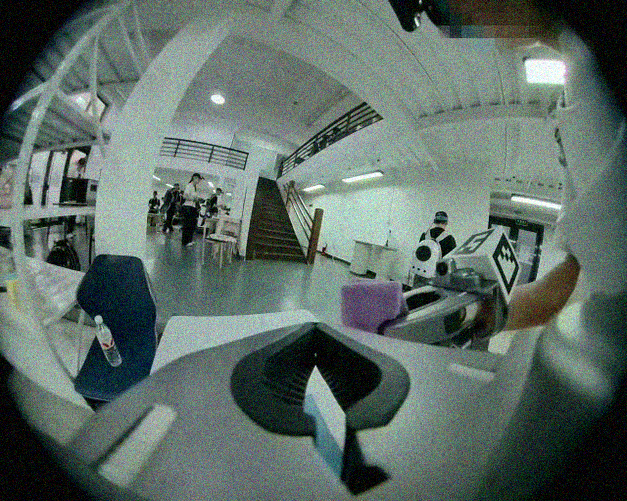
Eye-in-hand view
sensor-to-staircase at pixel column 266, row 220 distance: 3.59 m.
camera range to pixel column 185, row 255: 2.06 m.
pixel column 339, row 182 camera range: 3.97 m.
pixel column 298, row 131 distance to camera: 5.10 m.
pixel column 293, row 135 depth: 5.13 m.
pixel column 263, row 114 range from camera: 4.23 m.
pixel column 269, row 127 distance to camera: 4.70 m.
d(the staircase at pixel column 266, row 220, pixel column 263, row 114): 4.39 m.
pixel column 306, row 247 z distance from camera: 3.50 m.
